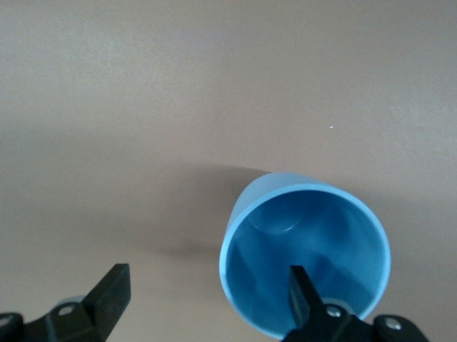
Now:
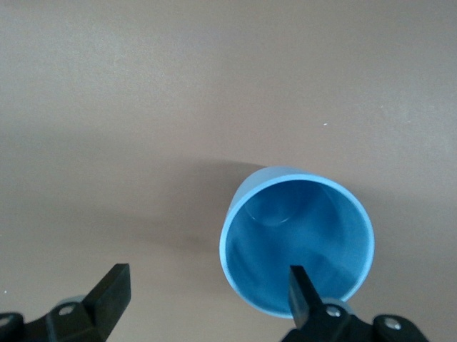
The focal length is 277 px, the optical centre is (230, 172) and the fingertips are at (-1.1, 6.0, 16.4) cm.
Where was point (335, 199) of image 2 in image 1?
[346, 208]
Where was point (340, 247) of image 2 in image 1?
[352, 258]
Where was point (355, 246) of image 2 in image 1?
[369, 258]
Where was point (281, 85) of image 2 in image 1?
[285, 86]
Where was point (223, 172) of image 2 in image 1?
[223, 177]
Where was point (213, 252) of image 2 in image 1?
[213, 260]
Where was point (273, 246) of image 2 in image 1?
[278, 256]
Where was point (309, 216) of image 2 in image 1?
[316, 225]
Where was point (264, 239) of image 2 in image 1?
[267, 248]
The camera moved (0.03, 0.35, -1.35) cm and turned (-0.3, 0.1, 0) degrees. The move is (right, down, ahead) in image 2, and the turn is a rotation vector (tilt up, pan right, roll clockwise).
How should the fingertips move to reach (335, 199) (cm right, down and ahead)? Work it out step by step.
In image 1: (346, 208)
Lens distortion: small
Without the rotation = (346, 208) rotated by (0.3, -0.1, 0) degrees = (345, 207)
Shift in x = 345 - 335 = 10 px
Pixels from centre = 345 - 230 = 115 px
Depth = (focal length * move right - pixels from centre * move ahead) / shift = (277 * 0.03 - 115 * (-1.35)) / 10 = (8.31 - (-155.25)) / 10 = 163.56 / 10 = 16.4 cm
Right of the camera = (x - centre x) * depth / focal length = (335 - 230) * 16.4 / 277 = 6.2 cm
Down from the camera = (y - centre y) * depth / focal length = (199 - 172) * 16.4 / 277 = 1.6 cm
From the fingertips = (right, down, depth) - fingertips = (6.2, 1.6, 16.4) - (-1.1, 6.0, 16.4) = (7.3, -4.4, 0.0) cm
Between the fingers? no
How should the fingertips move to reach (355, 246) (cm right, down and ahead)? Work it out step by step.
In image 1: (369, 258)
Lens distortion: small, but the point shifts too little to triangulate reliably
Depth: about 15.2 cm
Right of the camera = (x - centre x) * depth / focal length = (355 - 230) * 15.2 / 277 = 6.9 cm
Down from the camera = (y - centre y) * depth / focal length = (246 - 172) * 15.2 / 277 = 4.1 cm
From the fingertips = (right, down, depth) - fingertips = (6.9, 4.1, 15.2) - (-1.1, 6.0, 16.4) = (8.0, -1.9, -1.2) cm
Between the fingers? no
